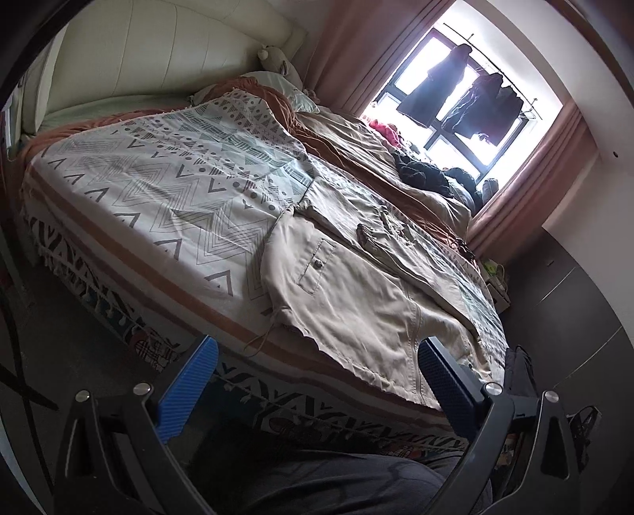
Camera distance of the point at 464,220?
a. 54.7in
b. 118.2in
a
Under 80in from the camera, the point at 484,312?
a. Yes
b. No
a
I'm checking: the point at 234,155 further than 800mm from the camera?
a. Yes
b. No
b
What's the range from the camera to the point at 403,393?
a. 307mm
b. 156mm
a
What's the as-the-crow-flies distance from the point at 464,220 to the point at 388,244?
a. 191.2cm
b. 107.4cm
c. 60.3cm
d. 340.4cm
b
